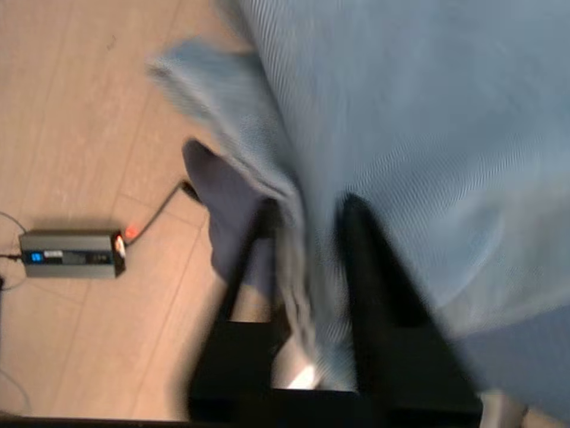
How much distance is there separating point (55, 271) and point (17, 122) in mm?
366

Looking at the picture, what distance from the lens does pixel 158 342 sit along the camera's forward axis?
3.113 feet

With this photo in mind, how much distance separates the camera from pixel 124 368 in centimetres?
97.3

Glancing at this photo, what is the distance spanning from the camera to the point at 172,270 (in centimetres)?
91.2

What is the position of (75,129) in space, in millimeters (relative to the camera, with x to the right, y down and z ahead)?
(-483, -195, 876)

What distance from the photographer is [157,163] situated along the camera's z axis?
874mm

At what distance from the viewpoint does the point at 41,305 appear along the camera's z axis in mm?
963

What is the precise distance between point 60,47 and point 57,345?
2.398 ft

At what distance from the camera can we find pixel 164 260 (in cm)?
90.9

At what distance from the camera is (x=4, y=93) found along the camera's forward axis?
0.87m

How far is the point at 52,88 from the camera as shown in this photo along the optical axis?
857 mm

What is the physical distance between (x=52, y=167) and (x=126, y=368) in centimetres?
53.5

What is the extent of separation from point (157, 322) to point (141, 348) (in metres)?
0.09

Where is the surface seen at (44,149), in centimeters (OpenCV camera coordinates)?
(-56.9, -15.2, 89.3)

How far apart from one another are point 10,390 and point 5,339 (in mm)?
154

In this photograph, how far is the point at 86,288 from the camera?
37.05 inches

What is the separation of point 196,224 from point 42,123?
0.43 m

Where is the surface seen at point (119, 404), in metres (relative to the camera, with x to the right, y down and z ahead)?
(-0.441, 0.505, 0.997)
